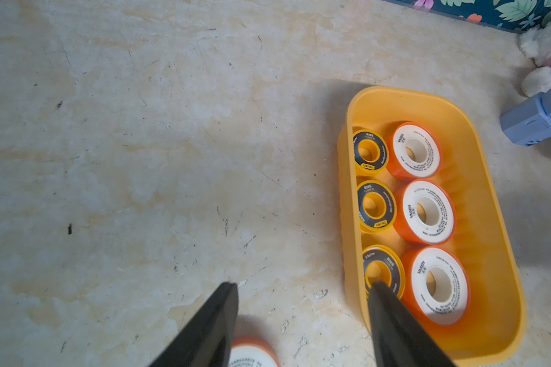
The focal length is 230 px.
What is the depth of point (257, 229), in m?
0.244
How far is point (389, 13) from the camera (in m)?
0.415
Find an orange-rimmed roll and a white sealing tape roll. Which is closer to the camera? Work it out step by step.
Orange-rimmed roll: pixel (414, 150), depth ~ 28.5 cm
White sealing tape roll: pixel (433, 267), depth ~ 24.6 cm
Depths: 24.6 < 28.5
Closer to the camera: white sealing tape roll
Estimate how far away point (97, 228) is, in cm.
21.4
